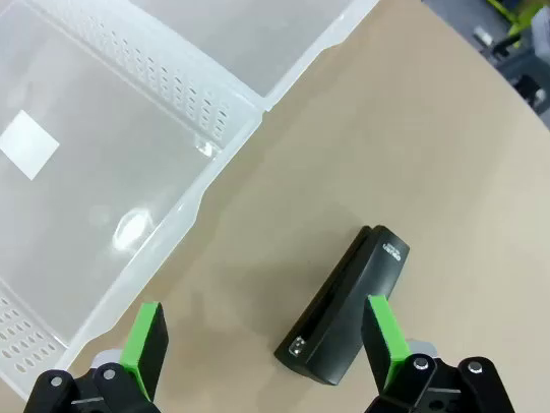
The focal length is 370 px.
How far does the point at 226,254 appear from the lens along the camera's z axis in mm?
256

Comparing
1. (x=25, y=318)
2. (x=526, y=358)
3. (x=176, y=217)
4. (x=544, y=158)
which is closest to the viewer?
(x=176, y=217)

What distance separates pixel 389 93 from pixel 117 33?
0.225 m

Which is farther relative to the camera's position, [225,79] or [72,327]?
[72,327]

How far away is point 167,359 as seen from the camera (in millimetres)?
237

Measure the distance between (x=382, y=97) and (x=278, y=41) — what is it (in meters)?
0.101

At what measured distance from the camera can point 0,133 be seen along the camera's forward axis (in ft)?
0.754

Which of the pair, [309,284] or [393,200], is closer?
[309,284]

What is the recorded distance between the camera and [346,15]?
0.218m

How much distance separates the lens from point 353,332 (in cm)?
21.8

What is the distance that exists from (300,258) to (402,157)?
121 mm

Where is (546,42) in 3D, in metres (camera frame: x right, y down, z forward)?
(0.893, -0.527, 0.881)

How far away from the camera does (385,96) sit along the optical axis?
0.985 feet

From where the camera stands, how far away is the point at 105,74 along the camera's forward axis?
0.254m

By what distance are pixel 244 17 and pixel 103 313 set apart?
250 mm

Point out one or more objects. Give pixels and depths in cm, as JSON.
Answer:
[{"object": "black stapler", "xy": [346, 306], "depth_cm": 22.2}]

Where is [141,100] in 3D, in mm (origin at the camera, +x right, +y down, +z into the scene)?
(-100, -80, 257)

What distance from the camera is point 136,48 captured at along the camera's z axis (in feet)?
0.704
